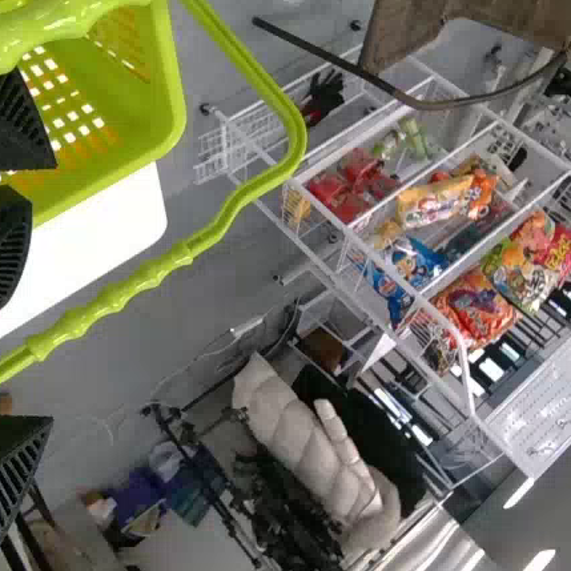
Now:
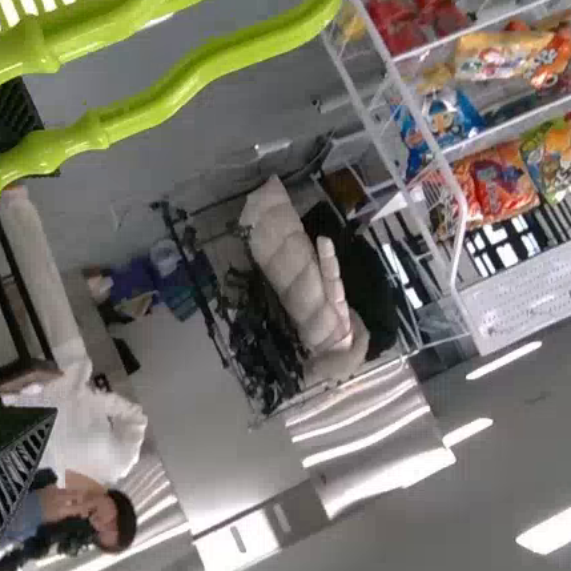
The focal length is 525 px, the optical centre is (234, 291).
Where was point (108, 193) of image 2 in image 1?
[98, 410]
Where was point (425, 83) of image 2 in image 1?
[380, 238]
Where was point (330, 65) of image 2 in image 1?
[286, 243]
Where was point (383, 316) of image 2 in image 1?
[404, 464]
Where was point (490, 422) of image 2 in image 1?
[553, 552]
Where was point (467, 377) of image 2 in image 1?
[505, 506]
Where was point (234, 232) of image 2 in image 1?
[231, 417]
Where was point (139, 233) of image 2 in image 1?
[134, 443]
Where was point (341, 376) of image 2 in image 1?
[382, 543]
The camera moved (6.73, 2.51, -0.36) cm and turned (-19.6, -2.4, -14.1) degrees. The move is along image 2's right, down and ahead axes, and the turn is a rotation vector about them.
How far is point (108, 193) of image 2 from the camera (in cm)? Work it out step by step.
Match in image 1: (98, 410)
Lens distortion: small
Without the rotation = (98, 410) rotated by (19.6, 2.4, 14.1) degrees = (120, 196)
Shift in x = 120 − 108 = 12 px
Pixels from centre = 120 − 234 = -114 px
Depth = (focal length × move right − pixels from centre × move ahead) ÷ shift = (525 × 6.73 − (-114) × (-0.36)) ÷ 12 = (3533.25 − 41.04) ÷ 12 = 3492.21 ÷ 12 = 291.0 cm
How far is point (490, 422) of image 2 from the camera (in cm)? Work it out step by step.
Match in image 1: (553, 552)
Lens distortion: small
Without the rotation = (553, 552) rotated by (19.6, 2.4, 14.1) degrees = (497, 422)
Shift in x = 497 − 490 = 7 px, too small to triangulate
Estimated depth ≈ 509.9 cm
